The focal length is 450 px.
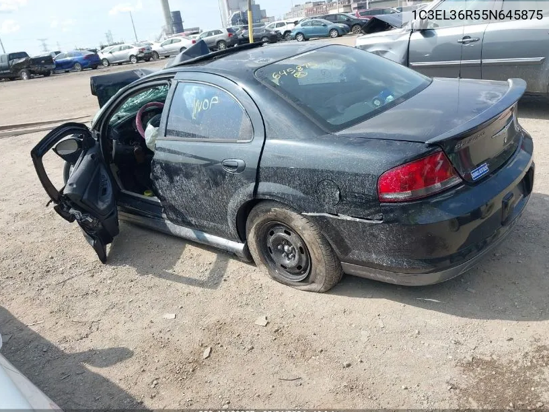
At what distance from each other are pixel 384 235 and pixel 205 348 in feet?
4.30

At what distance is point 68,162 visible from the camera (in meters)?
4.30

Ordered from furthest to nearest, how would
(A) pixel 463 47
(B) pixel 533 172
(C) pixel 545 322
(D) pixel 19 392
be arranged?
(A) pixel 463 47 → (B) pixel 533 172 → (C) pixel 545 322 → (D) pixel 19 392

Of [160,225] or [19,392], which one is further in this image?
[160,225]

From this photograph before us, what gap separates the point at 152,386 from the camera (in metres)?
2.62

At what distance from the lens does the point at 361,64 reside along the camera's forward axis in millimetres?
3507

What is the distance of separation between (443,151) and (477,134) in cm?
29

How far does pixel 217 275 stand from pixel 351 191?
1.50 metres

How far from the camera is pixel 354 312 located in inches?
115

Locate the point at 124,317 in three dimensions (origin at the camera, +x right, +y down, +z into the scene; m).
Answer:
(-1.08, 0.80, 3.27)

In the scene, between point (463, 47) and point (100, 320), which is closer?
point (100, 320)

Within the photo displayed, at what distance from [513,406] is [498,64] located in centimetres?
486

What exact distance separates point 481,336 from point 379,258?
2.35 feet

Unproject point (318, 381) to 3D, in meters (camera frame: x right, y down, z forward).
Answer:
(0.24, 0.95, 2.46)

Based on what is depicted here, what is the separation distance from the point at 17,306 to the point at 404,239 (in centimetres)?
302

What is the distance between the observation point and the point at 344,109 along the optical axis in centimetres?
296

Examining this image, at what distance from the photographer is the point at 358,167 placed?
2498 millimetres

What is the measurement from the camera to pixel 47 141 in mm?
3784

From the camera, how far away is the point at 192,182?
347 cm

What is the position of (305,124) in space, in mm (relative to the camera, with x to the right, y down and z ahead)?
(190, -506, 2810)

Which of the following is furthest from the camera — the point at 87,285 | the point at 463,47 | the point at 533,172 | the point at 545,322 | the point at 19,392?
the point at 463,47

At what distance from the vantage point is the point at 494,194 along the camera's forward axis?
256 centimetres

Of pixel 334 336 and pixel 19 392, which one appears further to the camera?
pixel 334 336
